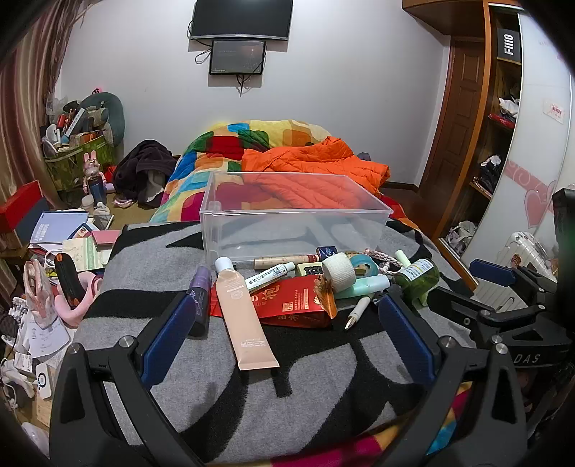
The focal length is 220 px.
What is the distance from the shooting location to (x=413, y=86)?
1.60 metres

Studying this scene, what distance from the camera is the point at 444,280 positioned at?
0.924 feet

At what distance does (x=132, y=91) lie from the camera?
1158 mm

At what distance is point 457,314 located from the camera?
0.336ft

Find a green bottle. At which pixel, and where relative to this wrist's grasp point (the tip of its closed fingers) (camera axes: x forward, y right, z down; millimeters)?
[418,278], offset (88, 151, 19)

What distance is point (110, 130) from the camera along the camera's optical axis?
1136 millimetres

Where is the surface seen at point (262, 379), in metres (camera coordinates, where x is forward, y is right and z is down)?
(0.150, -0.020, 0.120)

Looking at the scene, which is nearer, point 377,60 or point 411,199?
point 377,60

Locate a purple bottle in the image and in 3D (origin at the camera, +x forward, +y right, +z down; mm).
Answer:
(201, 298), at (196, -83, 64)

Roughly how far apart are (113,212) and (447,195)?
2.71 meters

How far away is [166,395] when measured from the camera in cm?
11.8

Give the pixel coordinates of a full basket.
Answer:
[77, 151]

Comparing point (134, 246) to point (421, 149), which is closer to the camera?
point (134, 246)

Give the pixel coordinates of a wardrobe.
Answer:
(503, 125)

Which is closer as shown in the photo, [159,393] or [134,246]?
[159,393]

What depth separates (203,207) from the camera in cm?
23.6

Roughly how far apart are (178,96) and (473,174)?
2231 millimetres

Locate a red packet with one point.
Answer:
[291, 301]

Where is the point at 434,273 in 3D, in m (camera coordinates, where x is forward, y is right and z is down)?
(0.218, 0.175, 0.049)

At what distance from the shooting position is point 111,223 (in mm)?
701

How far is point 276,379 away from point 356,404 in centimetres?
7.0

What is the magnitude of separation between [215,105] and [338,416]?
1.85 m

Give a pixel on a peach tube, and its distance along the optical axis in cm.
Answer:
[242, 312], 18.9 cm
